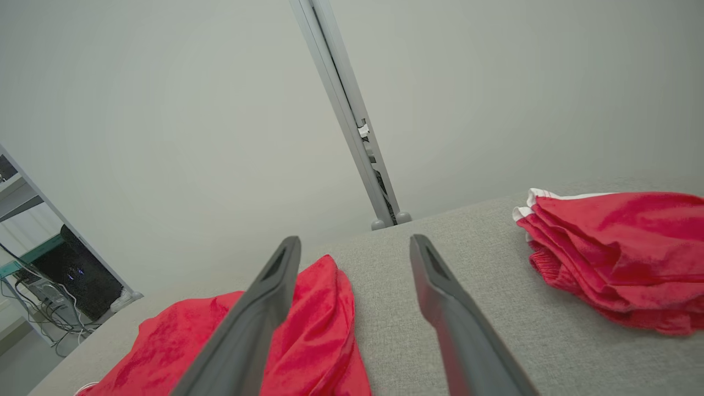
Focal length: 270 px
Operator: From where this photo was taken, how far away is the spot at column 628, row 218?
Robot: 22.0 cm
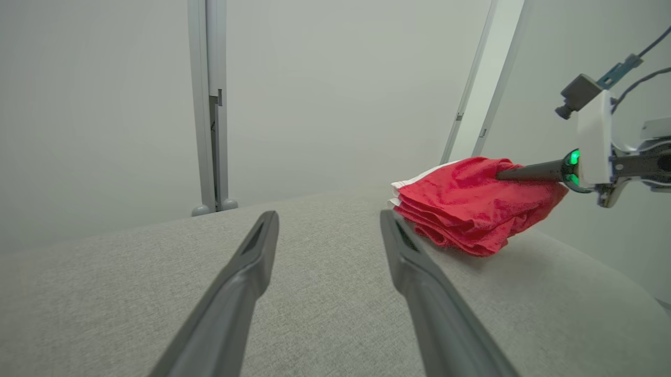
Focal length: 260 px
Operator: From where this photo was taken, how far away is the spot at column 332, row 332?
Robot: 19.2 cm
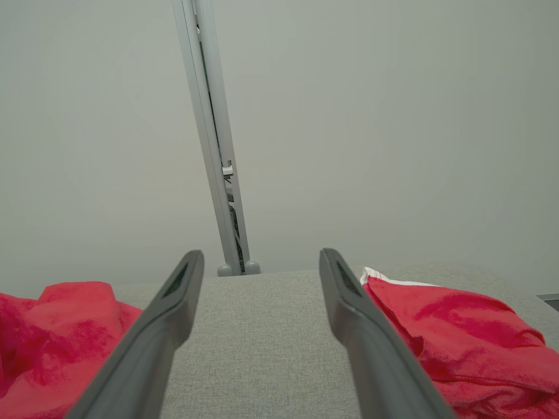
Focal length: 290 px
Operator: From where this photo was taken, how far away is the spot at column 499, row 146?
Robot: 64.2 cm
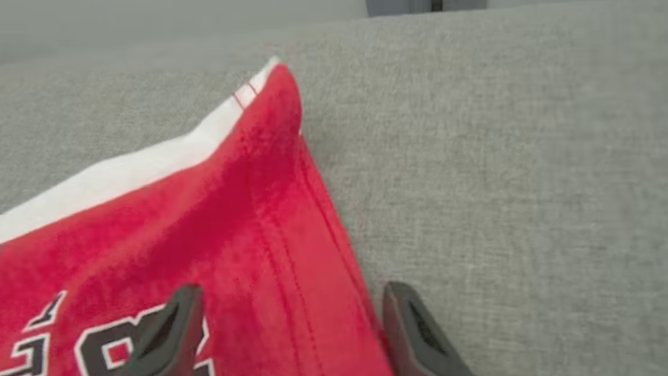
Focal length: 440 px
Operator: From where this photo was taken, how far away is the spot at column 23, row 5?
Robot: 46.3 cm
